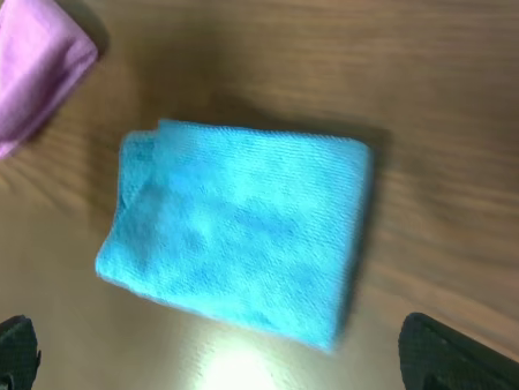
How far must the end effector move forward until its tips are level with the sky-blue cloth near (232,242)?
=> 11.1 centimetres
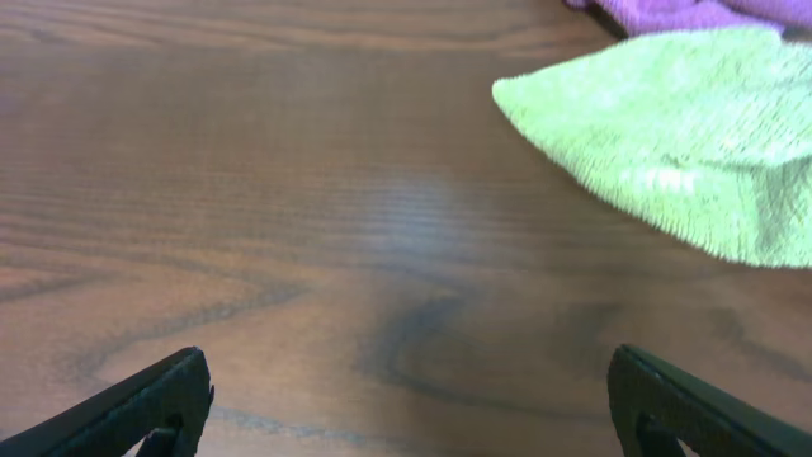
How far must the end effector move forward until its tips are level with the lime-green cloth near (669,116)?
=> 15.2 centimetres
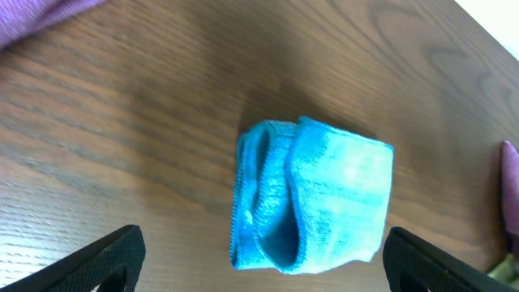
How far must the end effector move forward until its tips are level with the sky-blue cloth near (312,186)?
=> 9.3 centimetres
